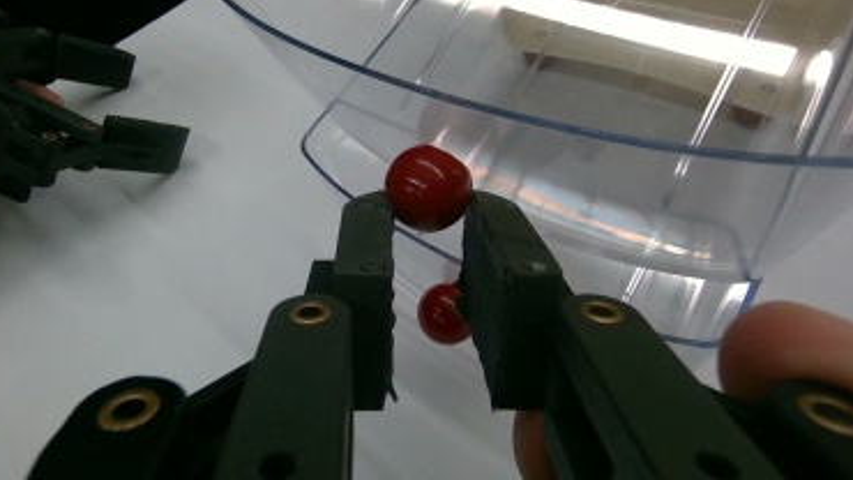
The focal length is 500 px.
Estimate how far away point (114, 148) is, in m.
0.220
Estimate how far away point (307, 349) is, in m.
0.063
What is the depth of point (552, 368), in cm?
7.5
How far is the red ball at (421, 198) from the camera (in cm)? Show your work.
True span: about 1.7 cm
Edge pixels: (408, 225), (444, 153)
Span in the image = sqrt((444 - 408)^2 + (225 - 153)^2) = 80 px
Distance from the camera = focal length * true span / span in the image = 500 * 1.7 / 80 = 10.6 cm
